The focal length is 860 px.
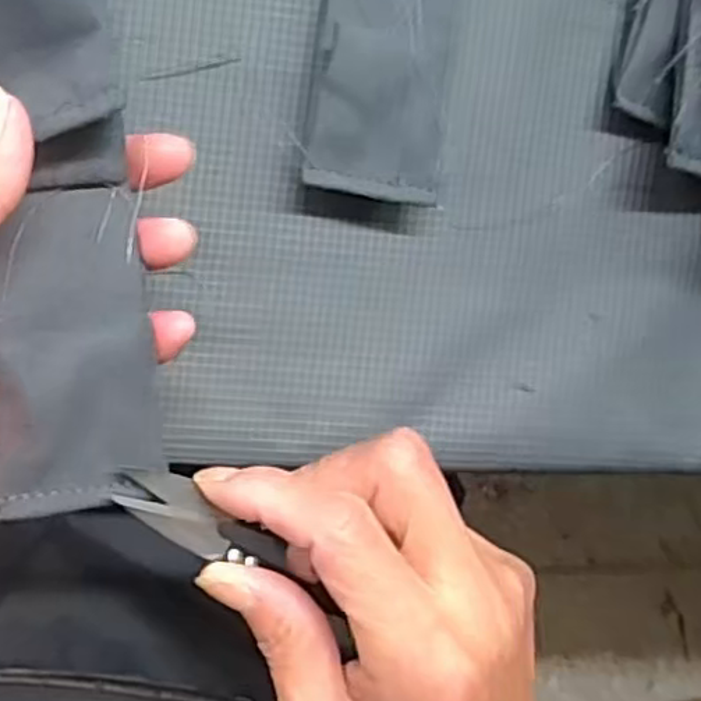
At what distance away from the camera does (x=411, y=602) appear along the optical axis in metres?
0.21

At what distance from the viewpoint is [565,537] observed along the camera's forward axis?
4.175 ft

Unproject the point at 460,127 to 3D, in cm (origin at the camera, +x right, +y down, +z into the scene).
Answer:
(3.4, -7.5, 29.7)

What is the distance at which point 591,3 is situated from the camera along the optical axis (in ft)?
1.04

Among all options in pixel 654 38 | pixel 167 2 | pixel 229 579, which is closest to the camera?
pixel 229 579

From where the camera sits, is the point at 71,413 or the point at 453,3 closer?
the point at 71,413

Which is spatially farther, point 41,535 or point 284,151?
point 41,535

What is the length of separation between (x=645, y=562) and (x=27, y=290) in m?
1.28

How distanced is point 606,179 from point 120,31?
0.584 feet

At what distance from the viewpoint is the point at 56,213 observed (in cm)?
21.8

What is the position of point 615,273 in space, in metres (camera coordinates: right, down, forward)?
(0.089, -0.028, 0.333)

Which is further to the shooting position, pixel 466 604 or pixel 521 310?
pixel 521 310

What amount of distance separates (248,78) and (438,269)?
0.09 meters

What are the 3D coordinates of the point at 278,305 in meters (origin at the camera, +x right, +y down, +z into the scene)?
(-0.027, -0.016, 0.295)

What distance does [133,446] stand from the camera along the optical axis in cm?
22.6

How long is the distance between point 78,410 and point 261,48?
0.14 metres

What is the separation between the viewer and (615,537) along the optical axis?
132.1 cm

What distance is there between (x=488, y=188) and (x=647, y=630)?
47.30 inches

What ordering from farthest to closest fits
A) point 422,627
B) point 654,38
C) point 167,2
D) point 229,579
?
point 654,38 > point 167,2 > point 229,579 > point 422,627

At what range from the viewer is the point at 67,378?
21.1cm

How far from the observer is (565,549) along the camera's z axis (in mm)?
1283

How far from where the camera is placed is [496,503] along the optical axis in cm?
125.2

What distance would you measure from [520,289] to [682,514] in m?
1.14
